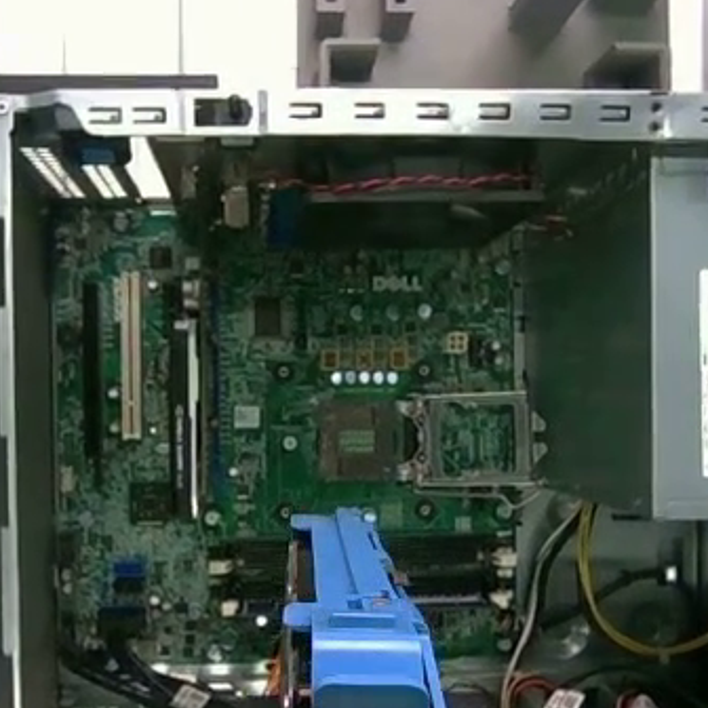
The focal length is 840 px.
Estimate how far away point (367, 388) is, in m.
0.45
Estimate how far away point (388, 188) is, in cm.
30.2
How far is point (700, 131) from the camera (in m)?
0.30
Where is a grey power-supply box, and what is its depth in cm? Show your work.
Pixel: (692, 342)
Edges: (688, 157), (695, 520)
Apparent size = √((695 - 688)² + (520 - 157)²) = 363 px
Physical size ≈ 13.6 cm
Depth = focal length · physical size / apparent size = 840 · 13.6 / 363 = 31.5 cm
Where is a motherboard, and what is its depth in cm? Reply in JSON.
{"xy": [251, 382], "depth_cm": 44.4}
